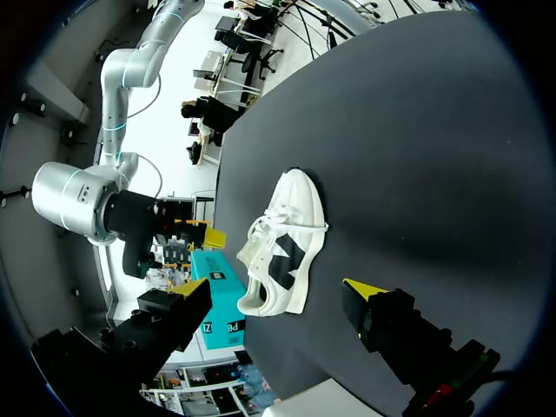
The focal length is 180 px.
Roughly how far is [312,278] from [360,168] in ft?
0.686

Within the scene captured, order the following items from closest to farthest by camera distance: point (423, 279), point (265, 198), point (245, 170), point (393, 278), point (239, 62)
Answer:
point (423, 279), point (393, 278), point (265, 198), point (245, 170), point (239, 62)

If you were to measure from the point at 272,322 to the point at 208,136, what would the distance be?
274.4 cm

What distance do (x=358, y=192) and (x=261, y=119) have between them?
46.4cm

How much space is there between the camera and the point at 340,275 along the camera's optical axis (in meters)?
0.265

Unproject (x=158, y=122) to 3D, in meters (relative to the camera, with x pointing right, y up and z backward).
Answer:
(-2.094, 1.609, -2.484)

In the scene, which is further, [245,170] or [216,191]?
[216,191]

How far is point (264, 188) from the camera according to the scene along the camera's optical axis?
1.668 ft

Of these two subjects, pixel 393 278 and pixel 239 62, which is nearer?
pixel 393 278

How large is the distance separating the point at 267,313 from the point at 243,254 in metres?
0.120

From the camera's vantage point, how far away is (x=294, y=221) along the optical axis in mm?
284

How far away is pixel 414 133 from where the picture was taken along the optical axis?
0.547 feet

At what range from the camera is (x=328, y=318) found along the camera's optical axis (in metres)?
0.274

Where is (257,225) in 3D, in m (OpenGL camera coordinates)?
(-0.031, -0.020, -0.305)

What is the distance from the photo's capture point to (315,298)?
1.011 ft

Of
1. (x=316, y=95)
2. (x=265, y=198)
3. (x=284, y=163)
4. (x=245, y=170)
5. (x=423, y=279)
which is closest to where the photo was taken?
(x=423, y=279)

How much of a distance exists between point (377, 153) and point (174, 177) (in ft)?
10.640

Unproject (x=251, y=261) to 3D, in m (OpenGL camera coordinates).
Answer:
(-0.039, -0.078, -0.285)

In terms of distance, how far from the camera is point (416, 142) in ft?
0.546

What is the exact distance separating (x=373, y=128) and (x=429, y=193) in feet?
0.415

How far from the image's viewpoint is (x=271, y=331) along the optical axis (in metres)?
0.432

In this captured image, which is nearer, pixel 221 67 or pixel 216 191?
pixel 216 191

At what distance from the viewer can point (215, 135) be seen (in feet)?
8.033
